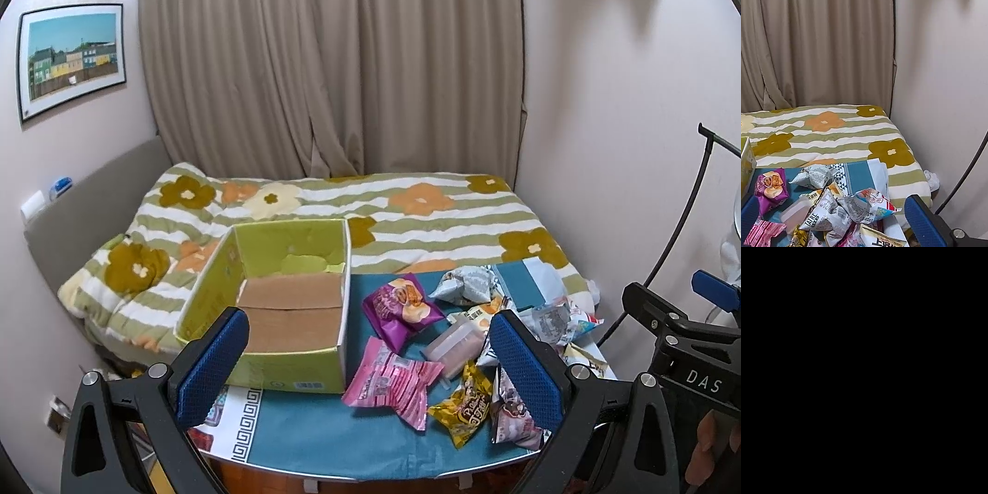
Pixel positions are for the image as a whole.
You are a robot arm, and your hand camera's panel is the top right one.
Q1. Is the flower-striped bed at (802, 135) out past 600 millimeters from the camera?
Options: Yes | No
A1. Yes

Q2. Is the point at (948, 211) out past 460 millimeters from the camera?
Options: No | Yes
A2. Yes

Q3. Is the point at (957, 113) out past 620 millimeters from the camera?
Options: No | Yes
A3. Yes

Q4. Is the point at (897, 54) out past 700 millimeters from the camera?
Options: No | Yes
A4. Yes

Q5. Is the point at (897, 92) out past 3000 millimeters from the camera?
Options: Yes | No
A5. No

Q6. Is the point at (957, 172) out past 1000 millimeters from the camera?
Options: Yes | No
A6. No

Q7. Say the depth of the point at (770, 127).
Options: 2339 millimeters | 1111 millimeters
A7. 1111 millimeters

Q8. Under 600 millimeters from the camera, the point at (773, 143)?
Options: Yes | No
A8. No

